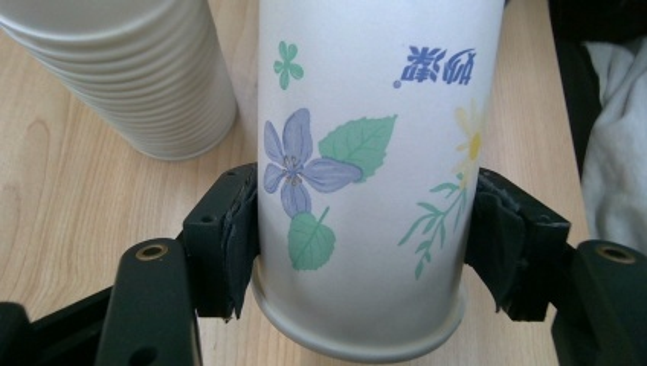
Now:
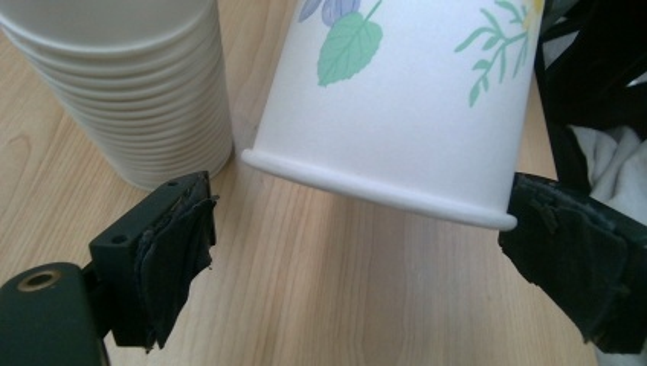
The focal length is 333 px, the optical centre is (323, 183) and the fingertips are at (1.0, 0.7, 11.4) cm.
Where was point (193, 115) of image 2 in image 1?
[190, 87]
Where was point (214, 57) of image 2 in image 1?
[202, 28]
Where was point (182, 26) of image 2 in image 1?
[166, 1]
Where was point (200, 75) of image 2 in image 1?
[191, 48]
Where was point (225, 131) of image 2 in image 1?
[224, 98]
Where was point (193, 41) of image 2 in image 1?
[179, 15]
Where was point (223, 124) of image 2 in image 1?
[221, 92]
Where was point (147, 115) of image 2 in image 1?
[146, 92]
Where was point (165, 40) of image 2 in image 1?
[153, 16]
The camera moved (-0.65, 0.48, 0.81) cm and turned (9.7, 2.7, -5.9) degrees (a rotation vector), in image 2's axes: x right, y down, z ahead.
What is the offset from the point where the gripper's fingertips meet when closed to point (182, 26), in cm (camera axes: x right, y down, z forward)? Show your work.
Same point in image 1: (166, 1)
Lens distortion: small
Without the rotation = (166, 1) rotated by (-9.7, -2.7, 5.9) degrees = (175, 51)
Disparity in y = 51 − 26 = 25 px
Pixels from centre = 51 − 183 = -132 px
Depth = (focal length × move down − pixels from centre × move ahead) ÷ disparity = (333 × 0.48 − (-132) × 0.81) ÷ 25 = (159.84 − (-106.92)) ÷ 25 = 266.76 ÷ 25 = 10.7 cm
Right of the camera = (x − centre x) × depth ÷ focal length = (182 − 323) × 10.7 ÷ 333 = -4.5 cm
Down from the camera = (y − centre y) × depth ÷ focal length = (26 − 183) × 10.7 ÷ 333 = -5.0 cm
From the fingertips = (right, down, depth) − fingertips = (-4.5, -5.0, 10.7) − (1.0, 0.7, 11.4) = (-5.5, -5.7, -0.7) cm
Is that point where the fingertips would close? no
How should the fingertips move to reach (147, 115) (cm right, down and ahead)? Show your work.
Same point in image 1: (146, 92)
Lens distortion: small
Without the rotation = (146, 92) rotated by (-9.7, -2.7, 5.9) degrees = (140, 131)
Disparity in y = 131 − 115 = 16 px
Pixels from centre = 131 − 183 = -52 px
Depth = (focal length × move down − pixels from centre × move ahead) ÷ disparity = (333 × 0.48 − (-52) × 0.81) ÷ 16 = (159.84 − (-42.12)) ÷ 16 = 201.96 ÷ 16 = 12.6 cm
Right of the camera = (x − centre x) × depth ÷ focal length = (147 − 323) × 12.6 ÷ 333 = -6.7 cm
Down from the camera = (y − centre y) × depth ÷ focal length = (115 − 183) × 12.6 ÷ 333 = -2.6 cm
From the fingertips = (right, down, depth) − fingertips = (-6.7, -2.6, 12.6) − (1.0, 0.7, 11.4) = (-7.7, -3.3, 1.2) cm
Is that point where the fingertips would close? no
